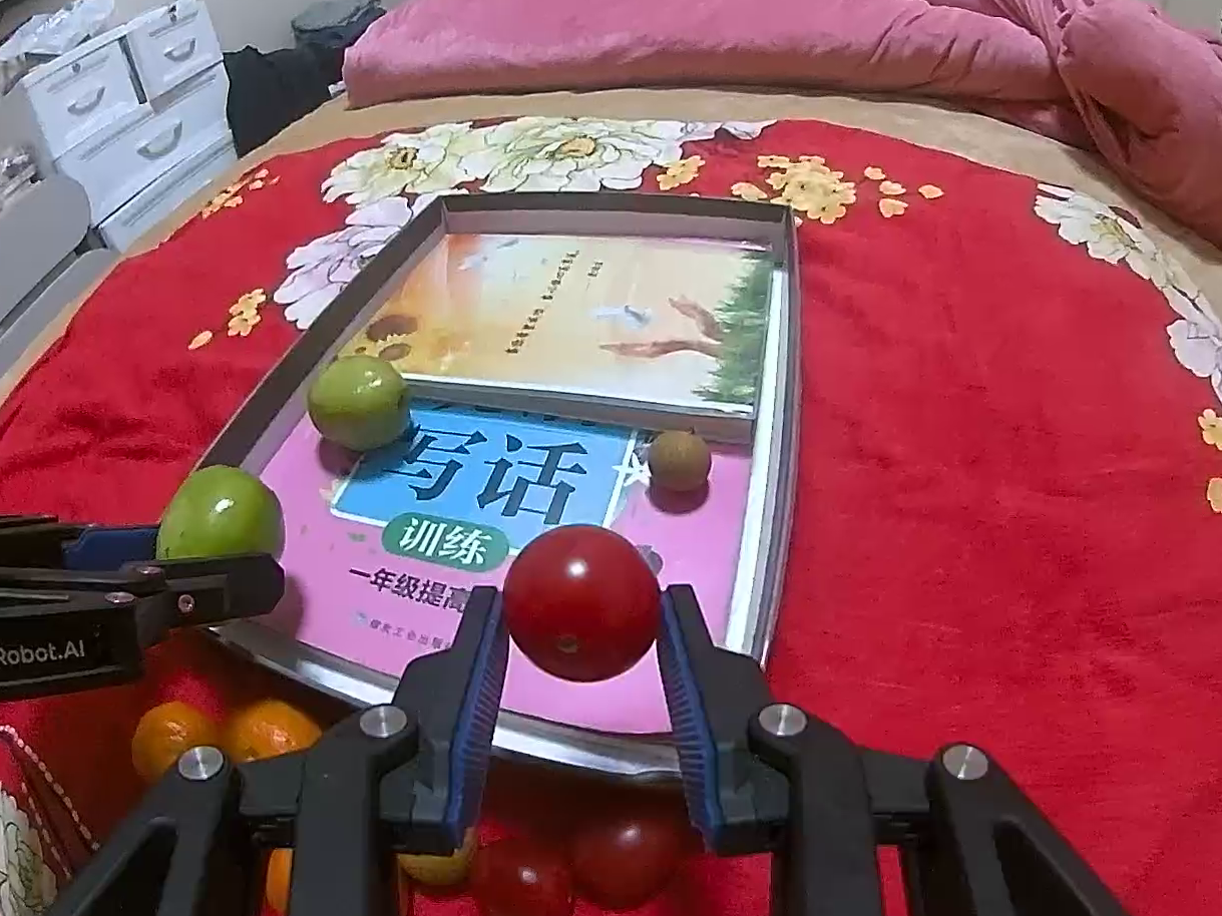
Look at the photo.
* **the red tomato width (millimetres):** 29
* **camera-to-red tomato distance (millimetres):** 106
